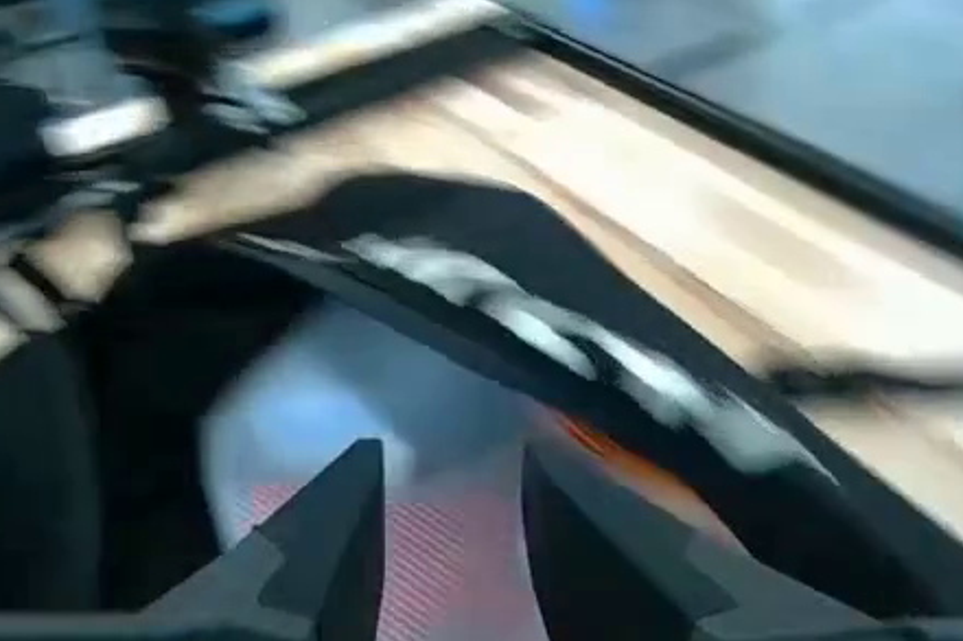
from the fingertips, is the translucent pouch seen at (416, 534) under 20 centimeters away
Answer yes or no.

no

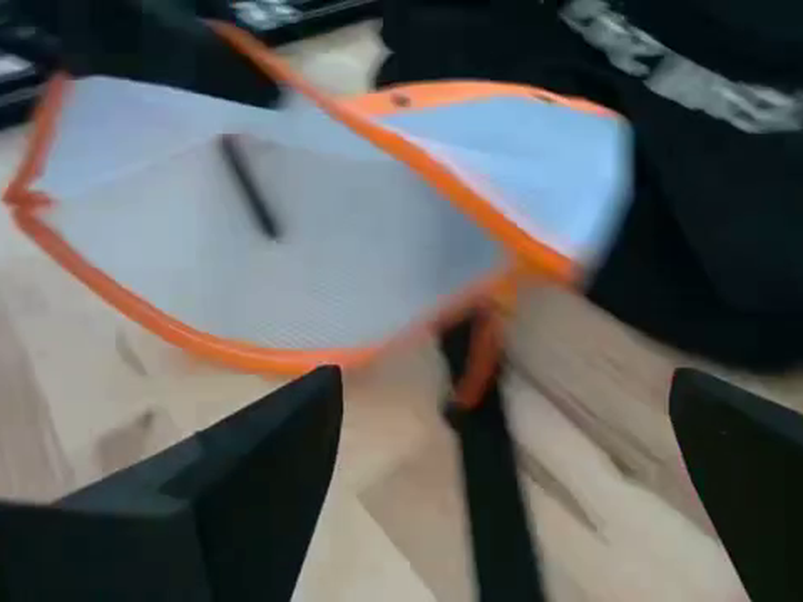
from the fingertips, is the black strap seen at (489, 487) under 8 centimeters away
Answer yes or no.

no

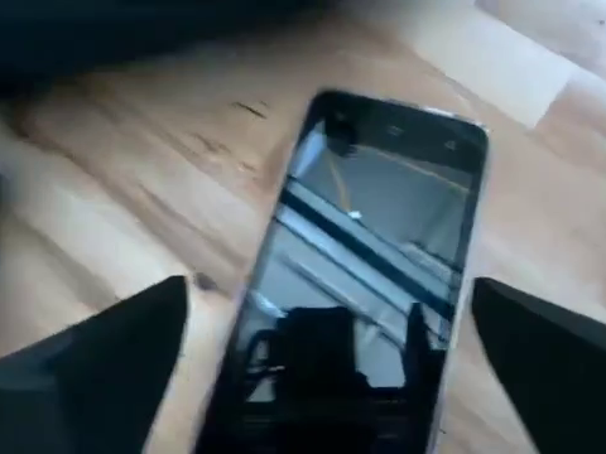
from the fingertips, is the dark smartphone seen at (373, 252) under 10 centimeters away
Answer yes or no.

yes

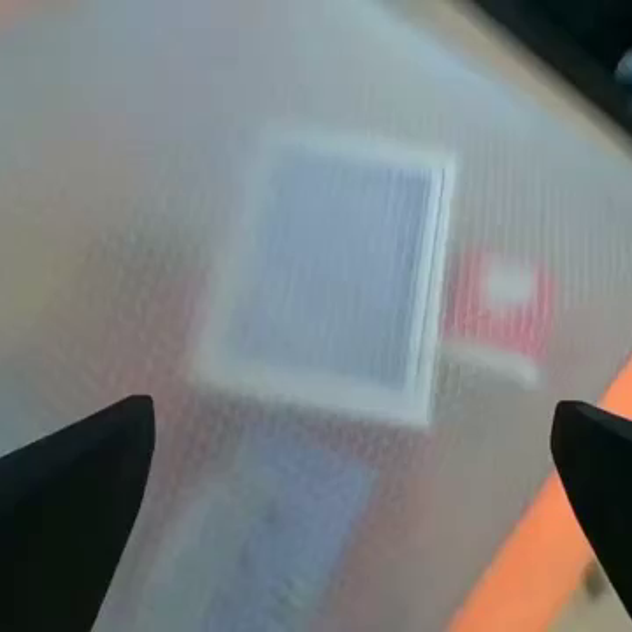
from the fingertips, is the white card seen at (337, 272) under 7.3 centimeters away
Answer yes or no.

no

